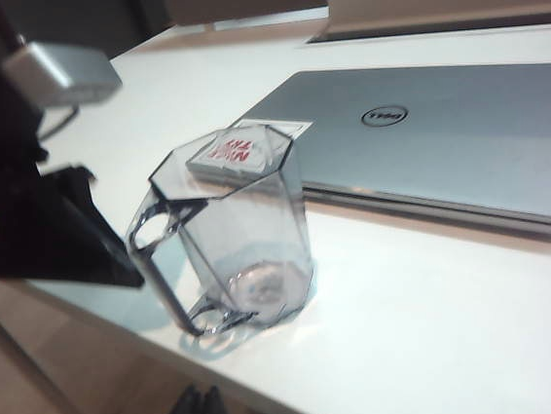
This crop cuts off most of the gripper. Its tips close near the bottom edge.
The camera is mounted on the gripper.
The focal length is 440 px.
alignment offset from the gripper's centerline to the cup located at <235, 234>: 1 millimetre to the right, 37 millimetres down
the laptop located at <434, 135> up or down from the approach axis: down
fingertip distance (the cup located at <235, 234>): 134 millimetres
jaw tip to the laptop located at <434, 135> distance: 323 millimetres
